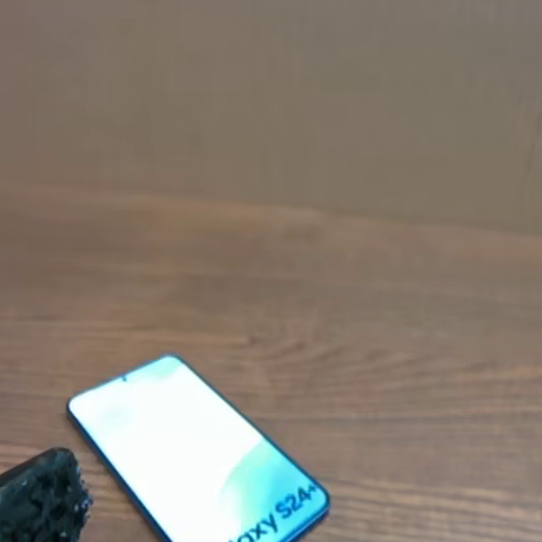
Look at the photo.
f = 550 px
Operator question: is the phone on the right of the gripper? No
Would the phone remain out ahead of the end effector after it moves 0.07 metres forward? Yes
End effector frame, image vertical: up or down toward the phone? Down
